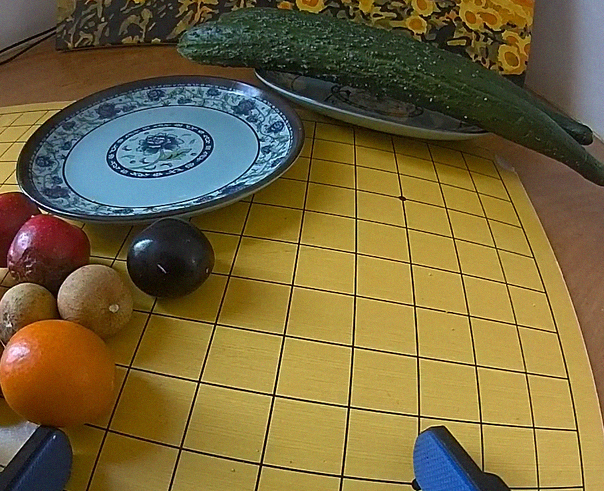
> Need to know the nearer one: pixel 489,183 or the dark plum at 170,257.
When pixel 489,183 and the dark plum at 170,257 are compared by distance to the camera, the closer is the dark plum at 170,257.
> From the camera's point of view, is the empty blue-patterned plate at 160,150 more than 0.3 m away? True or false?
false
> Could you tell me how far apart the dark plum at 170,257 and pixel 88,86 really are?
Measured point to point, the dark plum at 170,257 and pixel 88,86 are 0.256 m apart.
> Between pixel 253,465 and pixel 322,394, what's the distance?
The real-world distance between pixel 253,465 and pixel 322,394 is approximately 0.031 m.
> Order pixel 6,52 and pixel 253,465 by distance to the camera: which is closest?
Comparing pixel 6,52 and pixel 253,465, the smaller distance from the camera belongs to pixel 253,465.
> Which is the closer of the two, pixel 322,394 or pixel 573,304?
Comparing how far pixel 322,394 and pixel 573,304 are from the camera, the nearer is pixel 322,394.
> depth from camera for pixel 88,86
The distance from the camera to pixel 88,86 comes out to 0.293 m.
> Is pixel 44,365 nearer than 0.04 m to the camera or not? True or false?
false
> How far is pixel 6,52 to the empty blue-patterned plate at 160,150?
Between pixel 6,52 and the empty blue-patterned plate at 160,150, the distance is 0.417 m.
